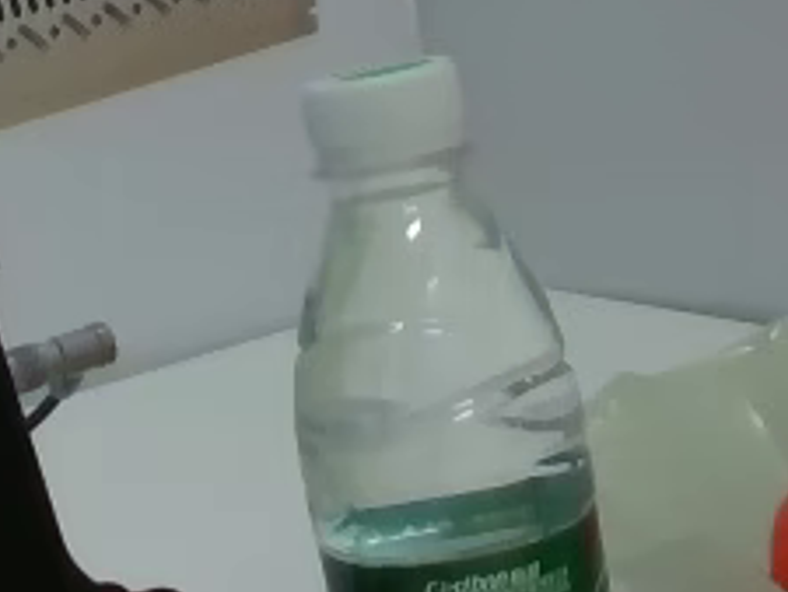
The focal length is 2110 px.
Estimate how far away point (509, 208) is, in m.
1.010
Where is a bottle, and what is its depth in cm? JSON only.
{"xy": [436, 401], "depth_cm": 41.6}
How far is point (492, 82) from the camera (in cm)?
99.1
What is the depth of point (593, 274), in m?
0.966
